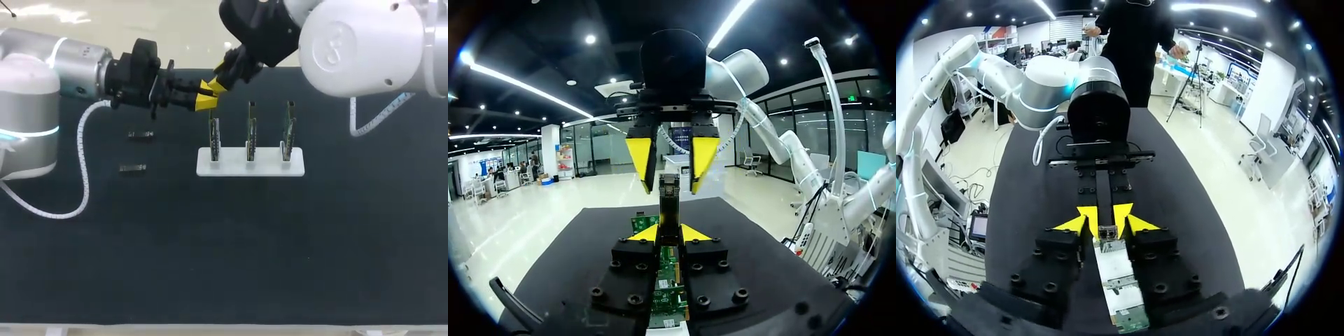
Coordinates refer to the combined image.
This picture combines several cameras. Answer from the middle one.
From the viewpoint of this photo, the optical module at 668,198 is 0.12 meters away.
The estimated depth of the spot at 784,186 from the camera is 2.96 meters.
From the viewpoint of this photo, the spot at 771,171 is 4.07 meters away.
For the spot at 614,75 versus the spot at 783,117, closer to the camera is the spot at 614,75.
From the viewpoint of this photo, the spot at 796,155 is 0.52 meters away.
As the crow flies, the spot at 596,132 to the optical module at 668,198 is 6.03 meters.
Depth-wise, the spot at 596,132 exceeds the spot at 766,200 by 2.73 meters.
